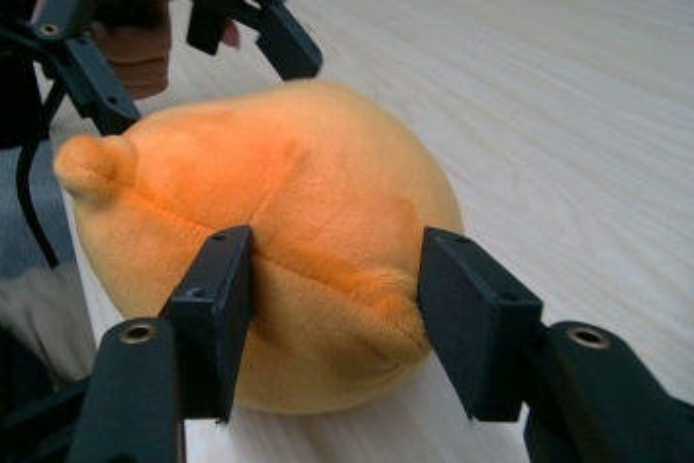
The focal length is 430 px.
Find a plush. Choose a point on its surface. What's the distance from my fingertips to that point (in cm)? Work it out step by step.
Where the fingertips would meet: at (327, 252), depth ≈ 11.2 cm
Plush: at (289, 159), depth ≈ 10.6 cm
Ahead = object depth − fingertip depth = 10.6 − 11.2 = -0.6 cm
Right of the fingertips ≈ -1.0 cm
Down from the fingertips ≈ -2.3 cm
Distance = √(ahead² + right² + down²) = √((-0.6)² + (-1.0)² + (-2.3)²) = 2.6 cm
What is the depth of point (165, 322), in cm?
6.8
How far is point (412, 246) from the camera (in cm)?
11.1
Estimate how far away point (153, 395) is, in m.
0.054
